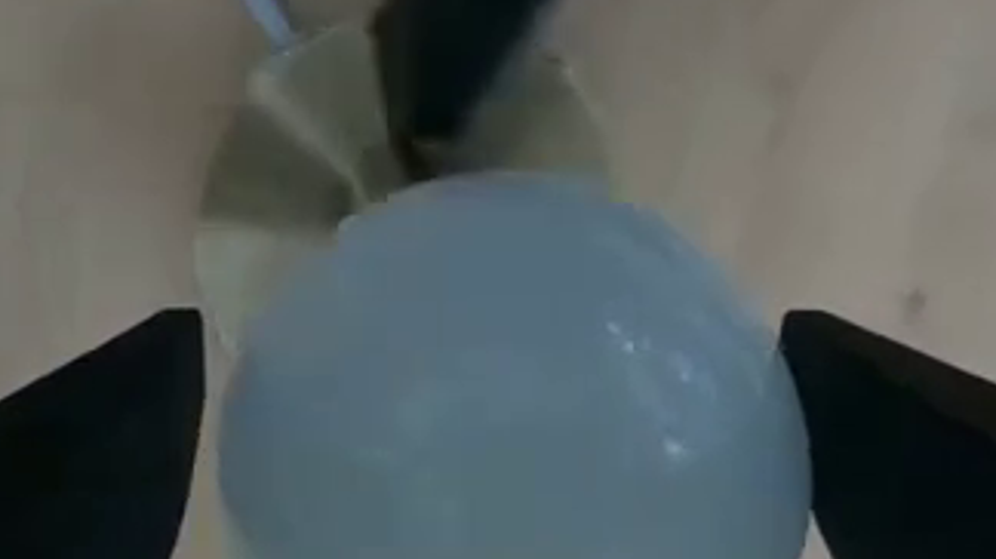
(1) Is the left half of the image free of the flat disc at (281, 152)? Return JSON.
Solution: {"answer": "no"}
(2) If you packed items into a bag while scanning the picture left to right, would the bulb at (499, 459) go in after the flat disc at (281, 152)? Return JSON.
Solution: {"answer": "yes"}
